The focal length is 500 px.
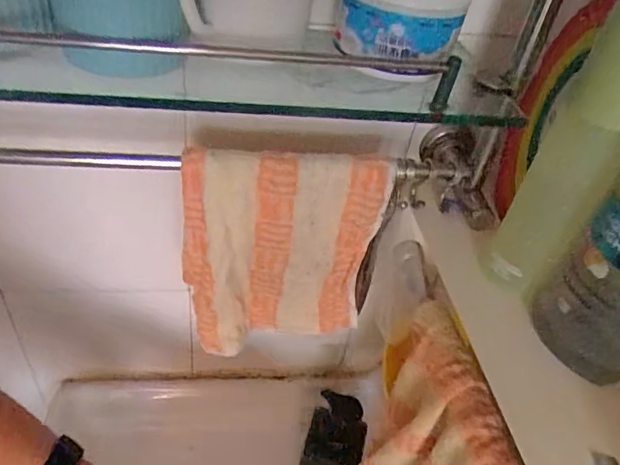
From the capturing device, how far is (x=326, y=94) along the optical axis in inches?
12.61

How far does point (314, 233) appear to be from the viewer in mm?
409

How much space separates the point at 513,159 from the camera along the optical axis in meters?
0.41

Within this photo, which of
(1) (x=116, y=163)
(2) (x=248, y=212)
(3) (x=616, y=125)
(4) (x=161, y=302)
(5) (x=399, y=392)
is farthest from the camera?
(4) (x=161, y=302)

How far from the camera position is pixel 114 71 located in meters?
0.28

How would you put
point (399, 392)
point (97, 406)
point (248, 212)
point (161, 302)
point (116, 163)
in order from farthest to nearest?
point (97, 406) > point (161, 302) > point (399, 392) > point (248, 212) > point (116, 163)

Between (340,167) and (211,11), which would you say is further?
(340,167)

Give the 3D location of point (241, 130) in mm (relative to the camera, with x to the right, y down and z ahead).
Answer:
(-58, -86, 419)

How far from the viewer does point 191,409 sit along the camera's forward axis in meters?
0.63

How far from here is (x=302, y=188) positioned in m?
0.38

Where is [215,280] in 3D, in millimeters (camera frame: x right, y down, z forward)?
(-79, 40, 409)

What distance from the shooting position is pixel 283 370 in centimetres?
66.5

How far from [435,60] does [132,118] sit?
239 mm

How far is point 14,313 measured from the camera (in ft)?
1.73

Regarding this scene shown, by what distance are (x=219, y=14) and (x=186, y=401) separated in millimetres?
487

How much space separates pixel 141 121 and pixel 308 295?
208mm

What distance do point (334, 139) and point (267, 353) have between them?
0.32 metres

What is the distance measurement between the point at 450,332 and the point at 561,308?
0.387 ft

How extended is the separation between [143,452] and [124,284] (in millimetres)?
239

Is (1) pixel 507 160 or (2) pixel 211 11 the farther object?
(1) pixel 507 160

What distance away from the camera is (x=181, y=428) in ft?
2.06

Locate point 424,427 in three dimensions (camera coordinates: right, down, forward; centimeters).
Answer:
(8.8, 15.1, 39.5)
